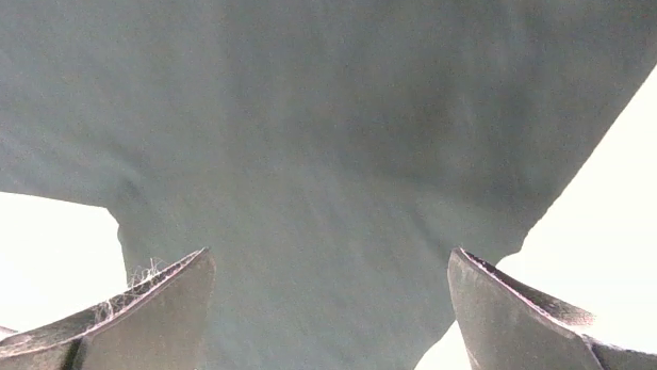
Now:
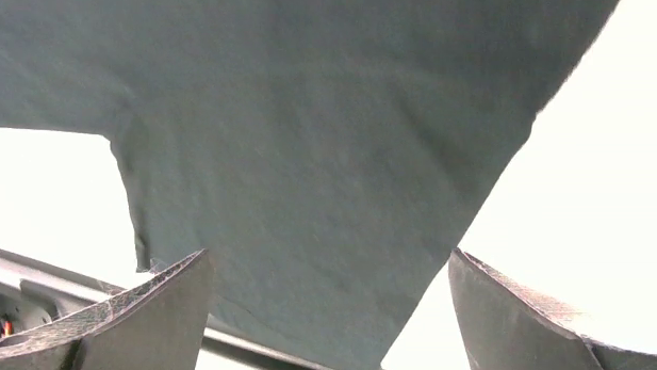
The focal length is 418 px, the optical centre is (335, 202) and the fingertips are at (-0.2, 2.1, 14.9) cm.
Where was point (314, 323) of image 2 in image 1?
out of view
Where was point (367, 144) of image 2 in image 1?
[379, 242]
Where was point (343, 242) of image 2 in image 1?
[348, 321]
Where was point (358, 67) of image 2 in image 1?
[376, 179]
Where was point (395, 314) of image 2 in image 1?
out of view
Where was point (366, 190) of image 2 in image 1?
[374, 278]
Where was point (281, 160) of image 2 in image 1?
[292, 248]
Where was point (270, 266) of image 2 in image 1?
[273, 337]
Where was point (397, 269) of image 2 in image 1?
[398, 345]
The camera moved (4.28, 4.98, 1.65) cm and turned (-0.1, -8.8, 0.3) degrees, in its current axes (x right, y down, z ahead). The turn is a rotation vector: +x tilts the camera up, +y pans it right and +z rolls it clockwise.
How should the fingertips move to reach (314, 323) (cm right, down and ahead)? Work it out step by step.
In image 1: out of view, so can't triangulate
Depth by eye ≈ 26.8 cm
Right of the camera = (x − centre x) × depth / focal length = (314 − 335) × 26.8 / 418 = -1.3 cm
Down from the camera = (y − centre y) × depth / focal length = (323 − 202) × 26.8 / 418 = 7.8 cm
From the fingertips = (right, down, depth) − fingertips = (-1.3, 7.8, 26.8) − (-0.2, 2.1, 14.9) = (-1.1, 5.7, 11.9) cm
Is that point where the fingertips would close? no
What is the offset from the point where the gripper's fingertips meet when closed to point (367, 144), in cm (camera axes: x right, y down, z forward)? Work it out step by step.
In image 1: (379, 242)
Lens distortion: small
Corrected for the turn = (379, 242) rotated by (0.1, 8.8, -0.3) degrees = (446, 242)
Disparity in y = 242 − 144 = 98 px
Pixels from centre = 242 − 202 = 40 px
Depth = (focal length × move down − pixels from centre × move ahead) / disparity = (418 × 4.98 − 40 × 1.65) / 98 = (2081.64 − 66) / 98 = 2015.64 / 98 = 20.6 cm
Right of the camera = (x − centre x) × depth / focal length = (367 − 335) × 20.6 / 418 = 1.6 cm
Down from the camera = (y − centre y) × depth / focal length = (144 − 202) × 20.6 / 418 = -2.9 cm
From the fingertips = (right, down, depth) − fingertips = (1.6, -2.9, 20.6) − (-0.2, 2.1, 14.9) = (1.8, -5.0, 5.7) cm
Is that point where the fingertips would close? no
